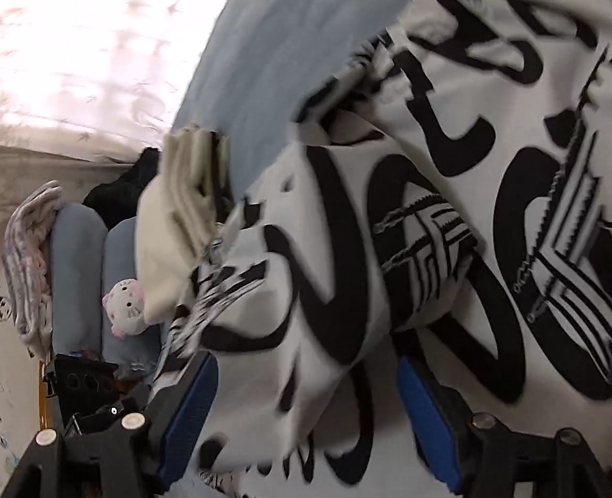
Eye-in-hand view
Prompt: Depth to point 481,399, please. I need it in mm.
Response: About 119 mm

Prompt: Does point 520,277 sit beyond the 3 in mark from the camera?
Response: Yep

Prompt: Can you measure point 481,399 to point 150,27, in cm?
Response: About 137.7 cm

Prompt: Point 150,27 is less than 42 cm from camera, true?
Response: Nope

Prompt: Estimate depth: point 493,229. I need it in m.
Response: About 0.130 m

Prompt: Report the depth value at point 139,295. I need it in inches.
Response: About 33.6 in

